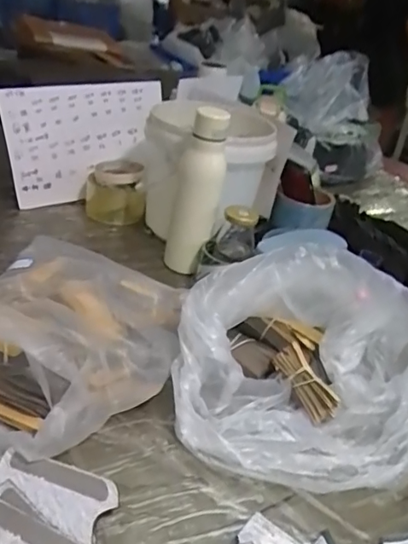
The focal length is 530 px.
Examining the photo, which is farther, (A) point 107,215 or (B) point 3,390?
(A) point 107,215

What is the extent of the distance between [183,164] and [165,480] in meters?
0.42

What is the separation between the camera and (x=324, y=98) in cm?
119.2

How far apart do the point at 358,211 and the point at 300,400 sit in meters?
0.49

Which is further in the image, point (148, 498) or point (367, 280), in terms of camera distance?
point (367, 280)

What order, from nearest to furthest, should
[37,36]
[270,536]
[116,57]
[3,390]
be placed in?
[270,536], [3,390], [37,36], [116,57]

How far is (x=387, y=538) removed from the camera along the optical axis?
1.536ft

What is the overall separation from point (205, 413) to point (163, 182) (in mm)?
404

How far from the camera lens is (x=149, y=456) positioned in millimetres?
504

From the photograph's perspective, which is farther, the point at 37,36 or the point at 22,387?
the point at 37,36

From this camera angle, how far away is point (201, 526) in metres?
0.45

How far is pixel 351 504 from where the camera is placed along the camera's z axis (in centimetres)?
49.6

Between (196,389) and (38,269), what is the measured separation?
0.836ft

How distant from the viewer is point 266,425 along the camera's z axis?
530mm

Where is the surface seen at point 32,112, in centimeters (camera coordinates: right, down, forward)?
(-28.9, -27.0, 88.8)

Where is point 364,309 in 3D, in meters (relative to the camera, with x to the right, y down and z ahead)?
(0.176, 0.041, 0.589)

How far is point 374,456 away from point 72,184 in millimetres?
670

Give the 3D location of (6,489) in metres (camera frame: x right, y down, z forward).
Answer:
(-0.160, 0.176, 0.430)

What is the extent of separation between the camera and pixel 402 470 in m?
0.50

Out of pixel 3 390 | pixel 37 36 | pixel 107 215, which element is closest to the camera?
pixel 3 390

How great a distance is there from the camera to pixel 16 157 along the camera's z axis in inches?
34.51

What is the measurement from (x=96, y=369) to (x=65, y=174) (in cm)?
51.8

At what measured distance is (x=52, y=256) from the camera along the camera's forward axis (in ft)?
2.26
